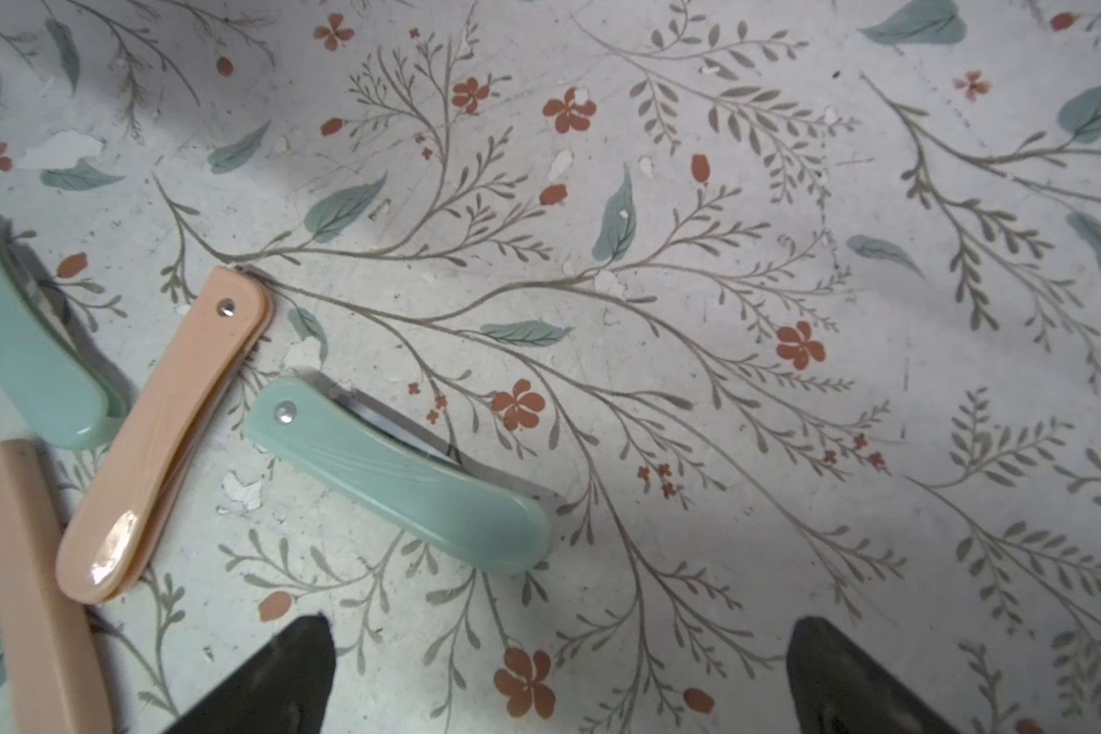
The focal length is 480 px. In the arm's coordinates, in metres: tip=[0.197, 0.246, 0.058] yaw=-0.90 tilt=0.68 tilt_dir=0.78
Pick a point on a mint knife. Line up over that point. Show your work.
Mint knife: at (400, 472)
Where the gripper would land: (577, 595)
Error right in the picture ≈ -0.052 m
Error up in the picture ≈ 0.033 m
Picture right, in the arm's axes = (cos(yaw), sin(yaw)) = (cos(-0.90), sin(-0.90)) = (0.622, -0.783)
Picture up, in the arm's axes = (-sin(yaw), cos(yaw)) = (0.783, 0.622)
Move = error right × picture right + error up × picture up = -0.052 × (0.622, -0.783) + 0.033 × (0.783, 0.622) = (-0.007, 0.061) m
Target = tip + move = (0.197, 0.246) + (-0.007, 0.061) = (0.190, 0.307) m
Distance to move = √((-0.007)² + 0.061²) = 0.061 m
Lined up before moving (within 0.02 m)? 0.061 ≥ 0.02, so no
